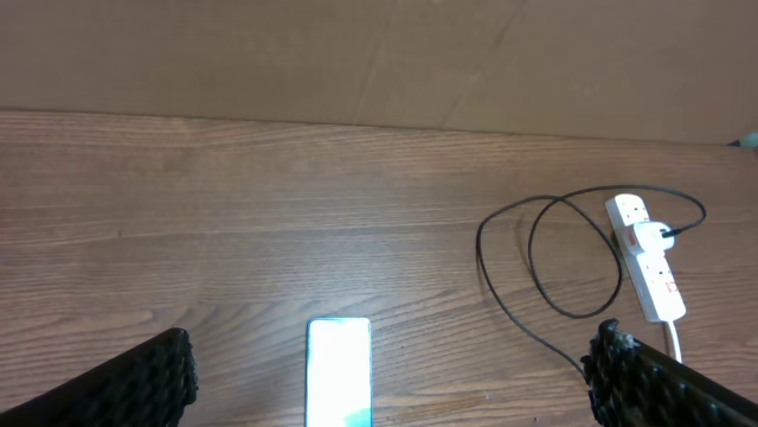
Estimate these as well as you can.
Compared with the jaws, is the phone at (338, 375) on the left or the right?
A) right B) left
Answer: B
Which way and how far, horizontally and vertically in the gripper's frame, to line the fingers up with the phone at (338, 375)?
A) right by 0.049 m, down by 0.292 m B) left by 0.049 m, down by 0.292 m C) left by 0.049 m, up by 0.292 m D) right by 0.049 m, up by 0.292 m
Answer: B
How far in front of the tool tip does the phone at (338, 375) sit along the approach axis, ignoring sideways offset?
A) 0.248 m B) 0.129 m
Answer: A
